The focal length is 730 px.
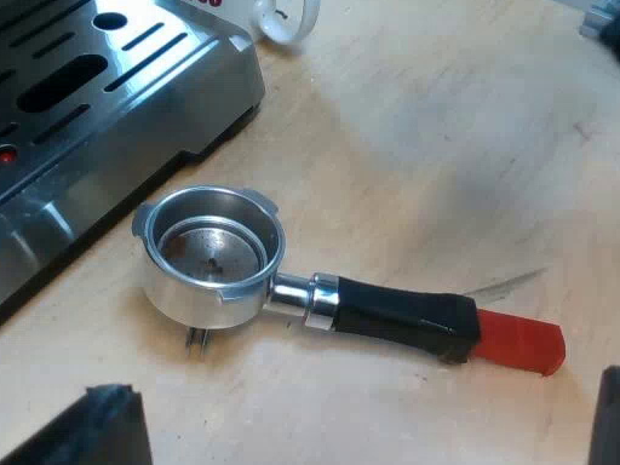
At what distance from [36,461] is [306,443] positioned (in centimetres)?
24.5

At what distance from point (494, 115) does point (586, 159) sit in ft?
0.222

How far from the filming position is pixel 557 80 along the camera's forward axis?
0.533 m

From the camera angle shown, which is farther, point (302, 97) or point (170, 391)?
point (302, 97)

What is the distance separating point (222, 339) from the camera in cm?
35.9

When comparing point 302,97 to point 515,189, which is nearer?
point 515,189

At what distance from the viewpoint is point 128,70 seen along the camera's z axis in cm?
40.0

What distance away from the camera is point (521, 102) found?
1.679 ft

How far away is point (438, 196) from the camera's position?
441 millimetres

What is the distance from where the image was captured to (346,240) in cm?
41.0

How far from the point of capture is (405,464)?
1.057 feet

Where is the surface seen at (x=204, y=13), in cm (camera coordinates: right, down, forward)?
(-6.2, -12.9, 44.8)

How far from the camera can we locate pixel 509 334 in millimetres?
351

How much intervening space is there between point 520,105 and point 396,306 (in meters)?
0.233

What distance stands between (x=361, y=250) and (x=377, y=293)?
0.065 meters

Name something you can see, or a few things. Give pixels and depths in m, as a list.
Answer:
- holder (340, 305): 0.335 m
- machine (74, 103): 0.378 m
- counter (461, 139): 0.479 m

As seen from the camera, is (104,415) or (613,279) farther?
(613,279)

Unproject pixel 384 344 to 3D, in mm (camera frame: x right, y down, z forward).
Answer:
(37, 56, 365)
